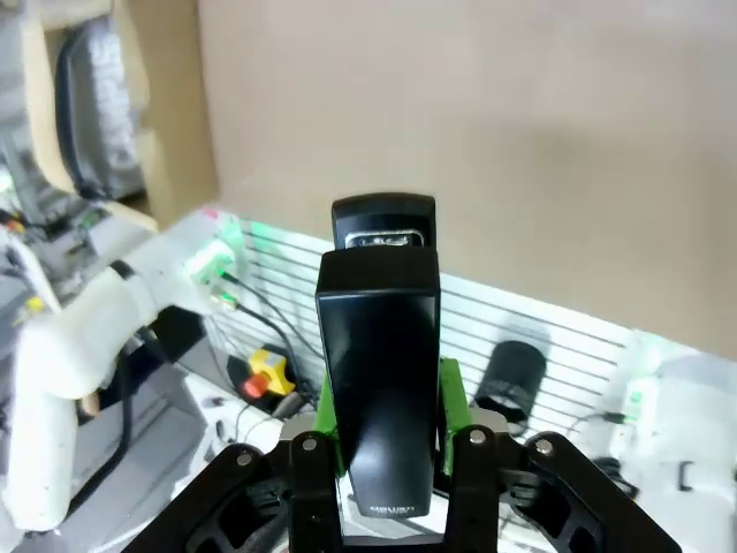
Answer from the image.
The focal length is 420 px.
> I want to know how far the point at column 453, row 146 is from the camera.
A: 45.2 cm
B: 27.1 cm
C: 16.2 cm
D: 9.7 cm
B
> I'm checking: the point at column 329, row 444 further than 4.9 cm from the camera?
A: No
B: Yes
B
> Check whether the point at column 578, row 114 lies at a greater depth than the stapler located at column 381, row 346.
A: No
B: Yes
B
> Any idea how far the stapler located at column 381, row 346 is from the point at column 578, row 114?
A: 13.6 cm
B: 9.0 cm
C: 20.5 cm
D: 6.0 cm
C
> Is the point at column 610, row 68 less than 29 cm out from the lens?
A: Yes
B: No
A
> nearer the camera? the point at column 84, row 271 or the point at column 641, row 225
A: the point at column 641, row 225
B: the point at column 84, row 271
A
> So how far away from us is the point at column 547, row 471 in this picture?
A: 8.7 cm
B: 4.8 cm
A
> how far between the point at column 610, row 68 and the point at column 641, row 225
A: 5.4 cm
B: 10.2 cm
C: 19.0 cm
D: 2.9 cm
B
